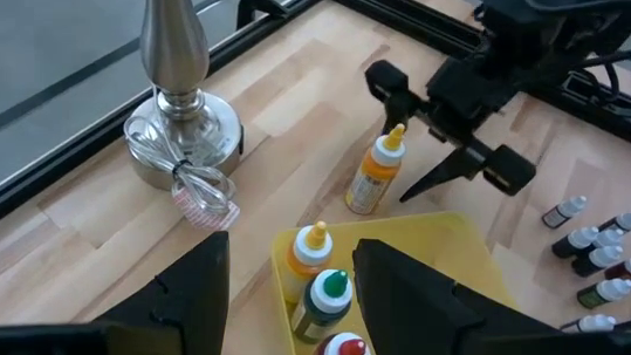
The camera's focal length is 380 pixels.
From the hand's current position, the tray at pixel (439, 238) is to the right.
Compared with the fingertips, the yellow bottle at pixel (377, 172) sits off to the side by 97 mm right.
The remaining forward travel before the fingers are even with the tray is 230 mm.
